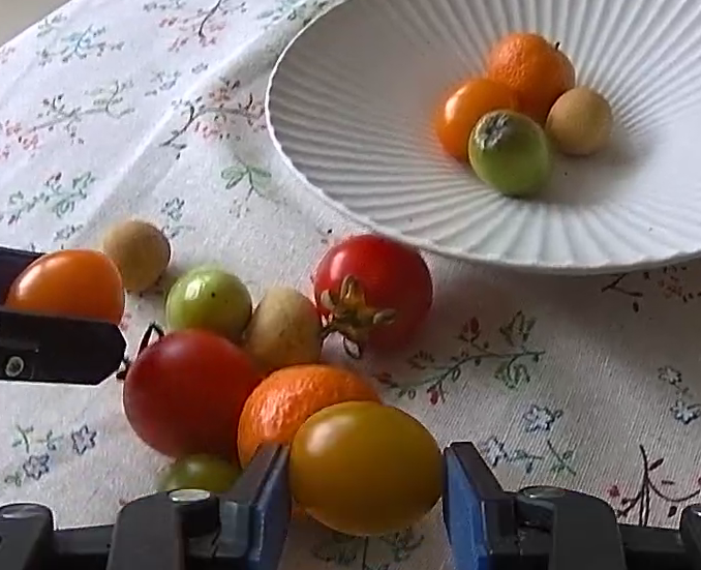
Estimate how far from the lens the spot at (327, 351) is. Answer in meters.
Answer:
0.246 m
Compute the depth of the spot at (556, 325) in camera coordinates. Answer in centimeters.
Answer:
24.0 cm
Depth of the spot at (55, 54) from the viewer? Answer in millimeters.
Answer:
411 mm
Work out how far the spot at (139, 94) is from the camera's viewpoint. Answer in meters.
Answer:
0.366 m
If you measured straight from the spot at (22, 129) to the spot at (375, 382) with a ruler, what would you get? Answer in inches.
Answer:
9.3 in
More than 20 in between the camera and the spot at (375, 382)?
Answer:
No
